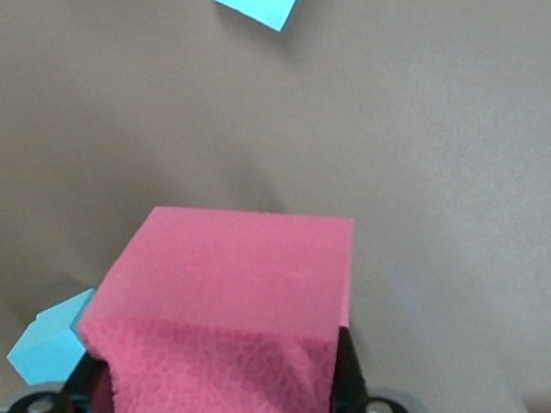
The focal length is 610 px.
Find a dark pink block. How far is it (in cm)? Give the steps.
Position in the image: (215, 316)
Edges: (107, 360), (332, 372)
Apparent span = √((332 − 107)² + (372 − 360)²) = 225 px
True span ≈ 5.1 cm
Distance from the camera = focal length × true span / apparent span = 610 × 5.1 / 225 = 13.8 cm
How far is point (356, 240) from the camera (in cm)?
47.7
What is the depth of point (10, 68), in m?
0.45
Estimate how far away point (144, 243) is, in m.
0.16
